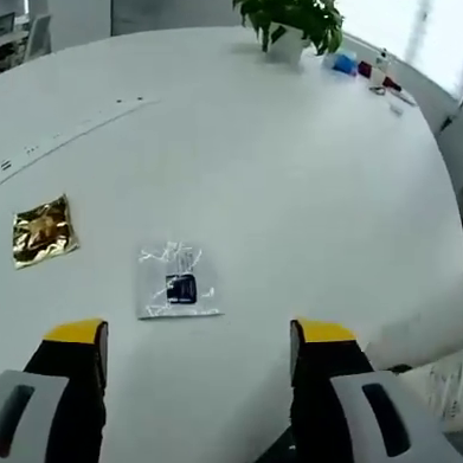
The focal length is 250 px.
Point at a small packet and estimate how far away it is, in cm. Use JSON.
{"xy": [175, 274], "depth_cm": 18.8}
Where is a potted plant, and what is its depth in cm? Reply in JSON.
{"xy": [291, 17], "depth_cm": 53.9}
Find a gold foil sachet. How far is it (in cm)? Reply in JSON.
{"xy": [42, 232], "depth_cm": 19.8}
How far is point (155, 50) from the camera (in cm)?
60.5
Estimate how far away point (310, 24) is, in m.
0.534
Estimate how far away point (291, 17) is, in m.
0.539
